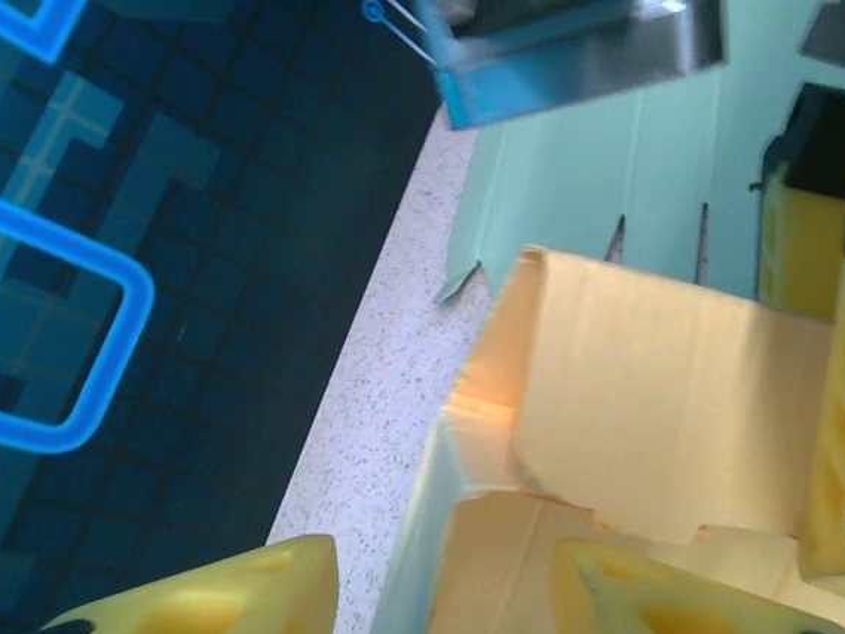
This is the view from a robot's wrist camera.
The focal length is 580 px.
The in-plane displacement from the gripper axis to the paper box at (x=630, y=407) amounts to 3 cm to the right and 2 cm up.
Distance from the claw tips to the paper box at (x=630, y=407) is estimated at 4 cm.
